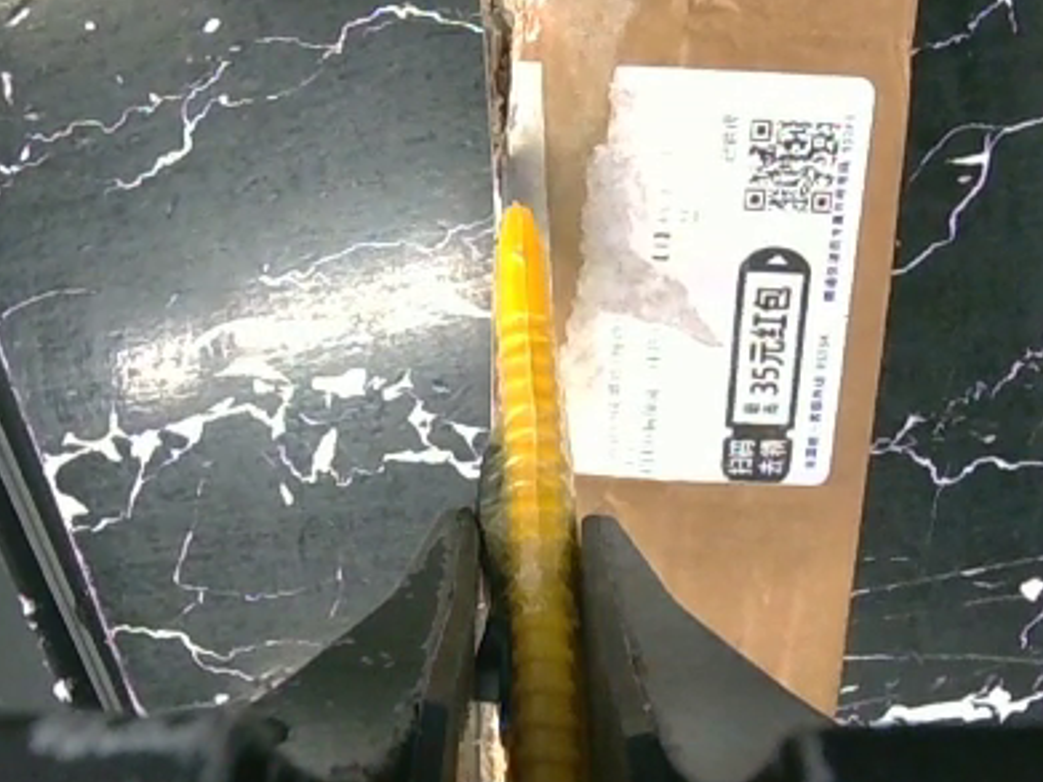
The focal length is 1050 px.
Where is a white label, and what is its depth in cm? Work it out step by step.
Position in the image: (726, 185)
Endpoints: (689, 480), (738, 72)
Span in the image = √((738 − 689)² + (480 − 72)²) = 411 px
Real span ≈ 7.5 cm
Distance = focal length × real span ÷ span in the image = 1050 × 7.5 ÷ 411 = 19.2 cm
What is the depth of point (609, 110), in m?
0.182
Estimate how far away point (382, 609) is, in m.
0.103
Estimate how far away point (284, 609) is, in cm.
29.5
